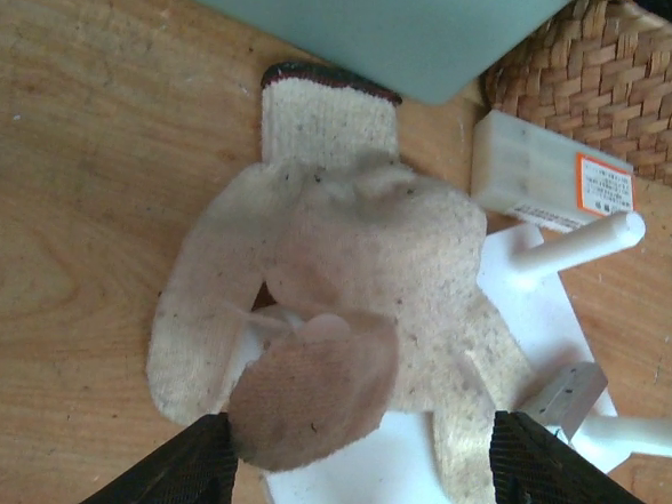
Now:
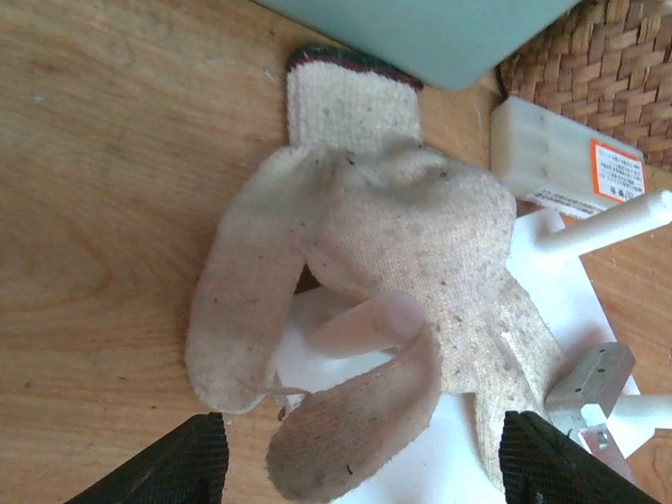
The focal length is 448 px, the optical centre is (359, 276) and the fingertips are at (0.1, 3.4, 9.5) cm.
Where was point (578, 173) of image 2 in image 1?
[561, 187]
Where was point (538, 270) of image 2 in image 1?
[514, 286]
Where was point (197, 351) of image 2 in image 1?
[158, 363]
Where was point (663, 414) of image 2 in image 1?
[636, 439]
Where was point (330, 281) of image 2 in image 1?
[286, 299]
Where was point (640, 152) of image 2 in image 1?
[630, 166]
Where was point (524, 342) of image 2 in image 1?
[490, 360]
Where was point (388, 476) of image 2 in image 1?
[340, 489]
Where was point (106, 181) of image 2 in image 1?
[79, 196]
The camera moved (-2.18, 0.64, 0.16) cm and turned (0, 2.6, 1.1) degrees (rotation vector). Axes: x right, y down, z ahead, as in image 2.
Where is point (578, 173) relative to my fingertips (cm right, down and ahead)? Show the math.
Same point in image 1: (561, 187)
Lens distortion: small
With the camera's turn undone = (561, 187) rotated by (0, -2.6, -1.1) degrees = (535, 185)
Shift in x = 535 - 578 = -43 px
Pixels from centre = 535 - 359 = 176 px
Depth = (focal length × move right - pixels from centre × move ahead) / shift = (448 × (-2.18) - 176 × 0.16) / (-43) = (-976.64 - 28.16) / (-43) = -1004.8 / (-43) = 23.4 cm
Right of the camera = (x - centre x) × depth / focal length = (578 - 359) × 23.4 / 448 = 11.4 cm
Down from the camera = (y - centre y) × depth / focal length = (173 - 276) × 23.4 / 448 = -5.4 cm
From the fingertips = (right, down, depth) - fingertips = (11.4, -5.4, 23.4) - (0.1, 3.4, 9.5) = (11.3, -8.8, 13.9) cm
Between the fingers? no
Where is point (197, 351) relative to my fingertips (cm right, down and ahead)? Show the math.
Same point in image 1: (158, 363)
Lens distortion: small
With the camera's turn undone = (158, 363) rotated by (0, -2.6, -1.1) degrees = (135, 369)
Shift in x = 135 - 197 = -62 px
Pixels from centre = 135 - 359 = -224 px
Depth = (focal length × move right - pixels from centre × move ahead) / shift = (448 × (-2.18) - (-224) × 0.16) / (-62) = (-976.64 - (-35.84)) / (-62) = -940.8 / (-62) = 15.2 cm
Right of the camera = (x - centre x) × depth / focal length = (197 - 359) × 15.2 / 448 = -5.5 cm
Down from the camera = (y - centre y) × depth / focal length = (351 - 276) × 15.2 / 448 = 2.5 cm
From the fingertips = (right, down, depth) - fingertips = (-5.5, 2.5, 15.2) - (0.1, 3.4, 9.5) = (-5.6, -0.9, 5.7) cm
Between the fingers? no
